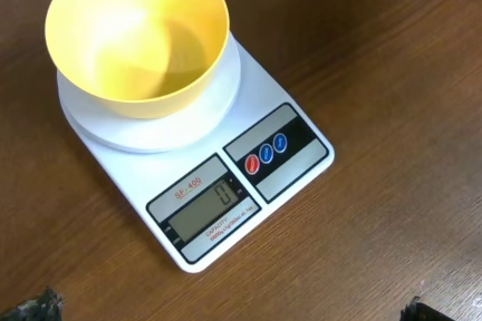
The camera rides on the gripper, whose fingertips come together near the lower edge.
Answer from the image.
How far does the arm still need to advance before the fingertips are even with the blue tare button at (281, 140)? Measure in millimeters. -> 205 mm.
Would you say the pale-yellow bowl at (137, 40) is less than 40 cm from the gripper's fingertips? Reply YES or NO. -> YES.
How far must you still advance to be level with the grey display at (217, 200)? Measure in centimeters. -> 17.1 cm.
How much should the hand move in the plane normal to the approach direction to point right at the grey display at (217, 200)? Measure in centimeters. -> 1.4 cm left / 5.4 cm down.
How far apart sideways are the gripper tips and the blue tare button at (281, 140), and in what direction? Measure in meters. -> 0.037 m right.
